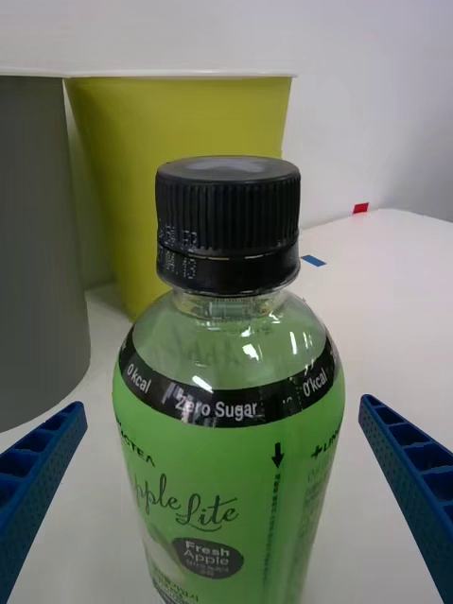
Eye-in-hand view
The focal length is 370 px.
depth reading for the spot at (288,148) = 56.0 centimetres
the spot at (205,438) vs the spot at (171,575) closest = The spot at (205,438)
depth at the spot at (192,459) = 7.8 centimetres
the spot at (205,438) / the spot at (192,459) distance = 0.6 centimetres
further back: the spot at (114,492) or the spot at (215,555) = The spot at (114,492)
